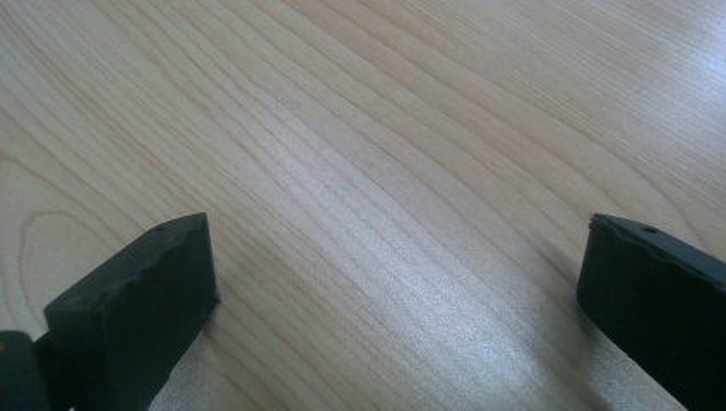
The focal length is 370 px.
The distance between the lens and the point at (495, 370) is 89 mm.
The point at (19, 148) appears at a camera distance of 118 mm.
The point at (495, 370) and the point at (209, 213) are 87 mm apart.
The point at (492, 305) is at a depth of 96 mm.
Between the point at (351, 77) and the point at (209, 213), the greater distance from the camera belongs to the point at (351, 77).
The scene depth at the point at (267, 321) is 95 mm.
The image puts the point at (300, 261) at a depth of 101 mm.
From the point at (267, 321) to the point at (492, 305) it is 58 mm.
